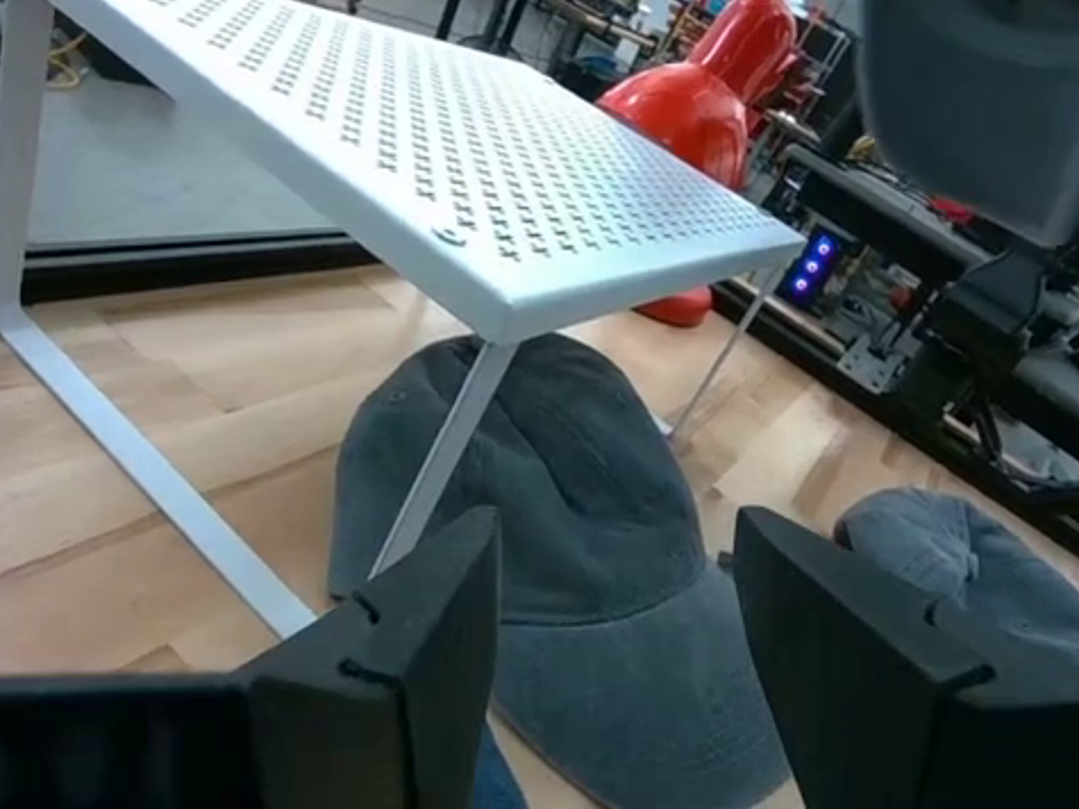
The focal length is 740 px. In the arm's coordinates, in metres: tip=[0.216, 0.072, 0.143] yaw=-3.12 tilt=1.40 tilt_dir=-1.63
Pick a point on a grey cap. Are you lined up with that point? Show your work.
Grey cap: at (625, 687)
Spot straight below the gripper: below the image
Gap right in the image ≈ 0.072 m
Gap up in the image ≈ 0.082 m
Image right, in the arm's axes = (cos(yaw), sin(yaw)) = (cos(-3.12), sin(-3.12)) = (-1.000, -0.022)
Image up, in the arm's axes = (-sin(yaw), cos(yaw)) = (0.022, -1.000)
Move = gap right · image right + gap up · image up = 0.072 · (-1.000, -0.022) + 0.082 · (0.022, -1.000) = (-0.070, -0.084) m
New position = tip + move = (0.216, 0.072) + (-0.070, -0.084) = (0.146, -0.012) m
Length of the move = √((-0.070)² + (-0.084)²) = 0.109 m
Lined up (within 0.02 m)? 0.109 ≥ 0.02, so no
